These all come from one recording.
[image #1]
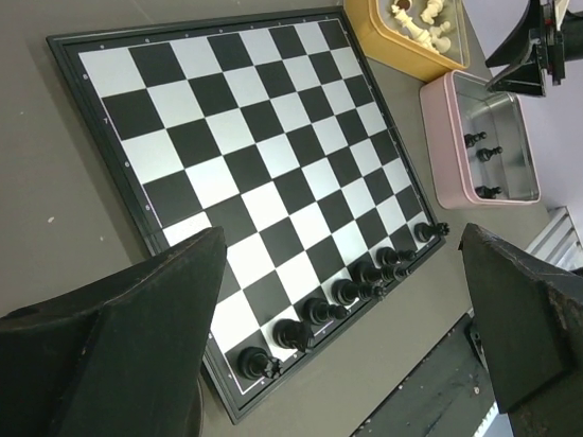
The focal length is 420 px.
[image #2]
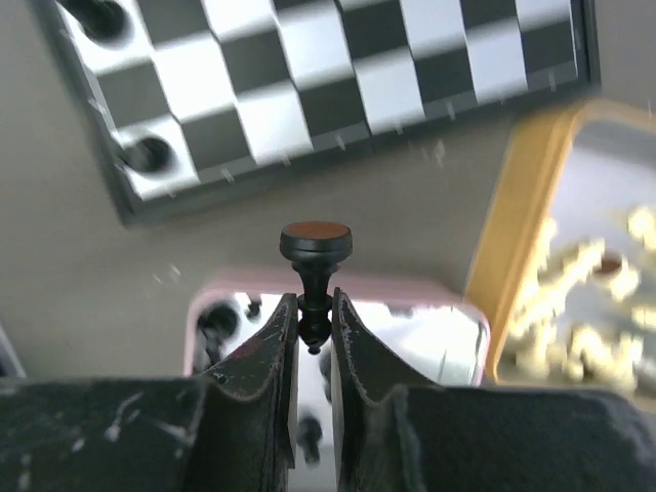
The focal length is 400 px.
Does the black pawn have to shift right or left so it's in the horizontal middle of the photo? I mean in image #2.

right

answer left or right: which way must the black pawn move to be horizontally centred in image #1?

left

